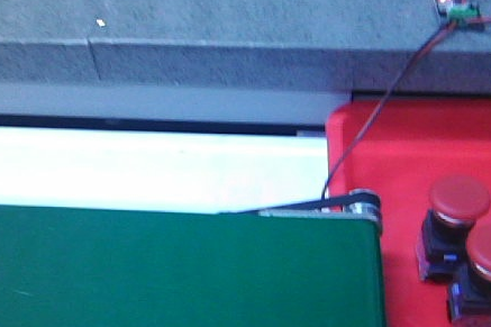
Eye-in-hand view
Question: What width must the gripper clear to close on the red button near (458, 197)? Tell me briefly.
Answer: The red button near (458, 197): about 0.036 meters.

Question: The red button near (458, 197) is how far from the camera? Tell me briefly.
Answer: 0.351 meters or so.

